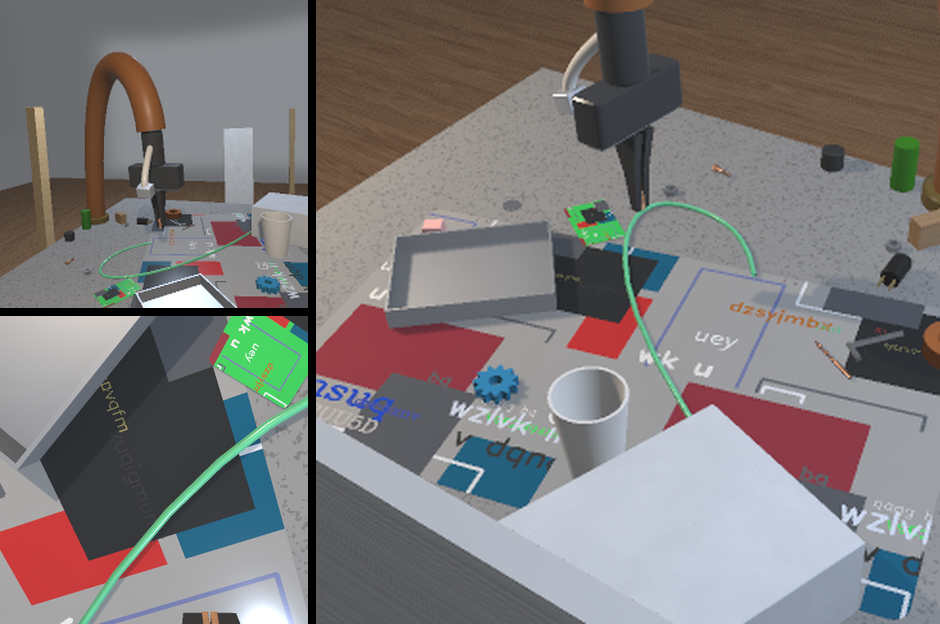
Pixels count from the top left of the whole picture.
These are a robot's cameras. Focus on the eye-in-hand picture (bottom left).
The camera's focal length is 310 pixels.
Aligning with the card. Lateral correction? Vertical correction? Answer in a sentence. Move 4.5 centimeters right and 11.8 centimeters up to align with the card.
Distance from the jaw tips to the card along the approach axis? Answer in a sentence. It's 8.4 centimeters.
